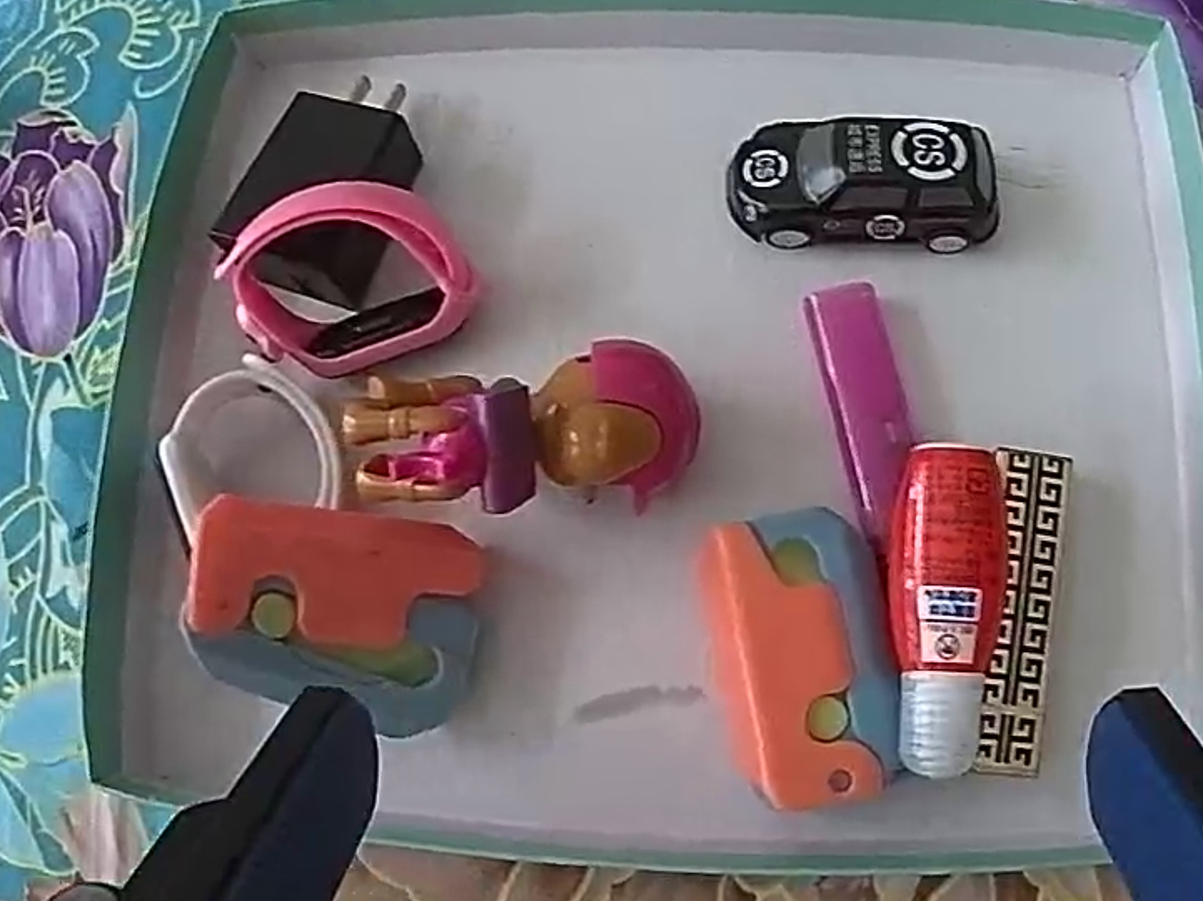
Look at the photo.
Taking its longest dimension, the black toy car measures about 71mm.
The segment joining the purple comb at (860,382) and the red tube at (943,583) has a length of 59mm.
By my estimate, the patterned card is 235mm from the camera.
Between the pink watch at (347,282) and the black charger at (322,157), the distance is 35mm.
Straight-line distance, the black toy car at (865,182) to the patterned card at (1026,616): 114mm.
